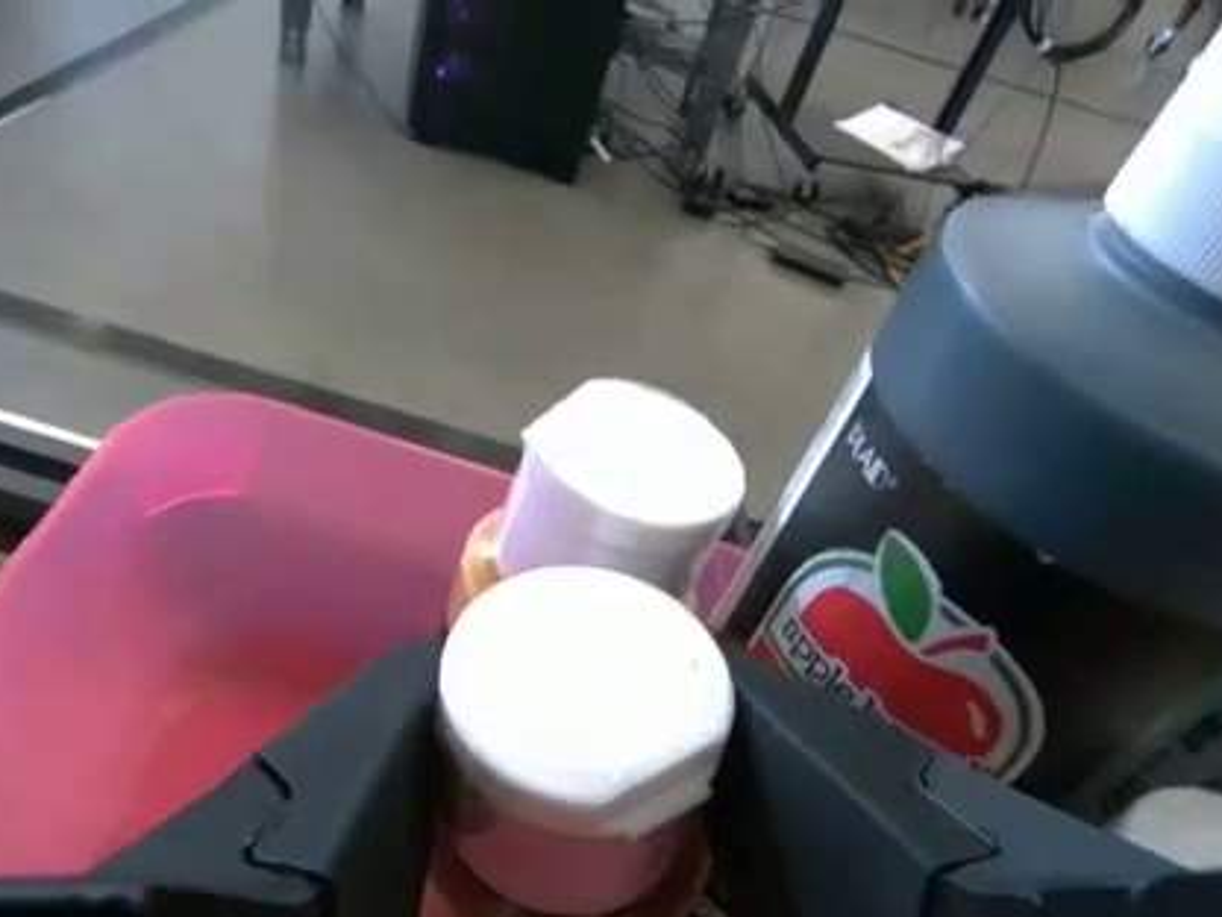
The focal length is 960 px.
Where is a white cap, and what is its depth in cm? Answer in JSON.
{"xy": [630, 474], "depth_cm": 11.0}
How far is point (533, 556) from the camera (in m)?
0.115
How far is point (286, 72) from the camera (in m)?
2.577
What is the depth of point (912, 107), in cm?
318.9
